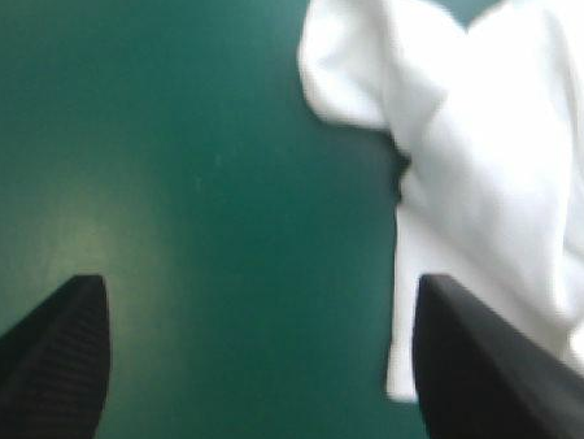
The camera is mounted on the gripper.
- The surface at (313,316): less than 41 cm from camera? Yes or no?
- yes
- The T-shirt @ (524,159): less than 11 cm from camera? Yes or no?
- no
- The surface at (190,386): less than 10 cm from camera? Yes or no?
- no
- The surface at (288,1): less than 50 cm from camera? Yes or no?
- yes
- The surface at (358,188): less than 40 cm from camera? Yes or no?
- yes
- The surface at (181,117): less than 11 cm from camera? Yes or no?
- no
